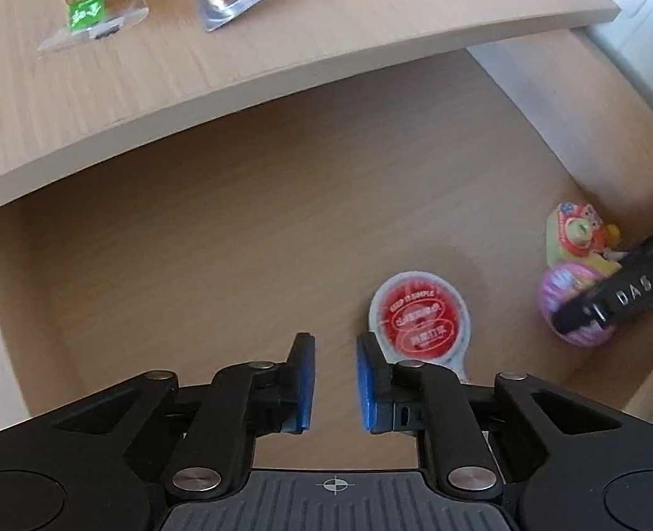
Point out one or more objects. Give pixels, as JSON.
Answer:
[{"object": "drawer", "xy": [207, 206]}]

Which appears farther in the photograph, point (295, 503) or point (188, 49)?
point (188, 49)

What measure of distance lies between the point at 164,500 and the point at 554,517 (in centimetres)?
5.4

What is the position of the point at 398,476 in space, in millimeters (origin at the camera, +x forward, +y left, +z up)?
(64, -10, -31)

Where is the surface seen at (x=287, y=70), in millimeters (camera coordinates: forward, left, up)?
(186, 17, 82)

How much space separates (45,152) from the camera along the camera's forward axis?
0.149 m

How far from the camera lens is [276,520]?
0.177ft

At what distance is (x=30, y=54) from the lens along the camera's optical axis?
0.163 metres

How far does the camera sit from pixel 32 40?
6.51 inches

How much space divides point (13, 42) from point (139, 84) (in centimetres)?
7.7

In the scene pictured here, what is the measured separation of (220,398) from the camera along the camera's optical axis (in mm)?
86

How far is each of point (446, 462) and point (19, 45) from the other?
8.93 inches

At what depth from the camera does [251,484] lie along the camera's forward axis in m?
0.062

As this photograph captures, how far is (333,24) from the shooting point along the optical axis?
0.202 meters

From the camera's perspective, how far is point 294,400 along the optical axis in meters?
0.107

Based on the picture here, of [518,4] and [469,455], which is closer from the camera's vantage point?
[469,455]

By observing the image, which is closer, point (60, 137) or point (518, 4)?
point (60, 137)

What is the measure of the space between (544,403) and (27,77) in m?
0.215
